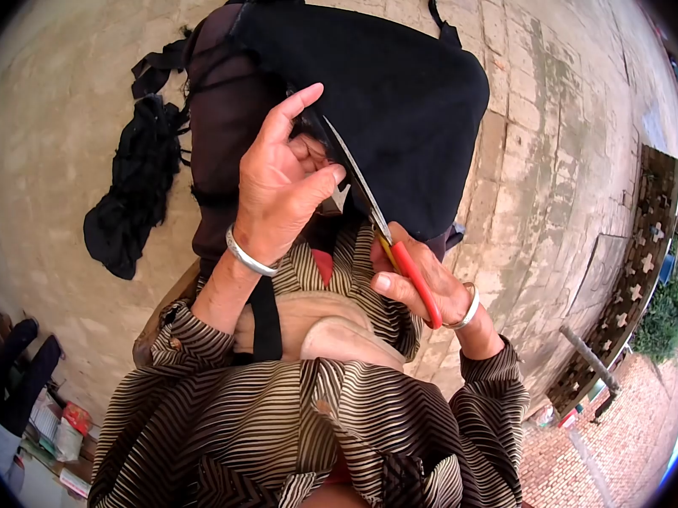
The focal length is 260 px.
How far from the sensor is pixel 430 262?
240mm

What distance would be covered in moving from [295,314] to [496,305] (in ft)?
3.757

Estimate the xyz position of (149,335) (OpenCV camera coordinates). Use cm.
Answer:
(-21.8, 9.4, 23.1)

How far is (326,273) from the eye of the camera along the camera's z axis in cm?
29.3

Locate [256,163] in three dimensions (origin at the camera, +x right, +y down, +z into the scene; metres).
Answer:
(-0.058, -0.064, 0.171)

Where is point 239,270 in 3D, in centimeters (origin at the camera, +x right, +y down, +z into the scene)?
(-8.1, 1.3, 20.1)

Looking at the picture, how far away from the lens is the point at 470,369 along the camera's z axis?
28.5cm

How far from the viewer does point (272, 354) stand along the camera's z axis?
25.5 cm

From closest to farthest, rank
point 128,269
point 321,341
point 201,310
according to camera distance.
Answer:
point 201,310 < point 321,341 < point 128,269

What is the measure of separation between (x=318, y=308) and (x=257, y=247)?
0.374 ft

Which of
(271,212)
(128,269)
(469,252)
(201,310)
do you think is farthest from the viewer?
(469,252)

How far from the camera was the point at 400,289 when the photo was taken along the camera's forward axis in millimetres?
210

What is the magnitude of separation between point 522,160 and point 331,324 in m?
0.953

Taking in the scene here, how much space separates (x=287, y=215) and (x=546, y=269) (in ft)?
4.545

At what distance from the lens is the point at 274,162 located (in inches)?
7.06

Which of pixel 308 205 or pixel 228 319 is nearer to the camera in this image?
pixel 308 205

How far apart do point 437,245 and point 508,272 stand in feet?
2.968

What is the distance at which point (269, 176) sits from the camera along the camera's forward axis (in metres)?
0.178

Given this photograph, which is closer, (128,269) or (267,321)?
(267,321)

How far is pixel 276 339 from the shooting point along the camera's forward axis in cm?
26.2

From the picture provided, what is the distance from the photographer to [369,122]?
203 mm

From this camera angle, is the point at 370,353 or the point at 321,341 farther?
the point at 370,353

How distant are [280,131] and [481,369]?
1.108ft
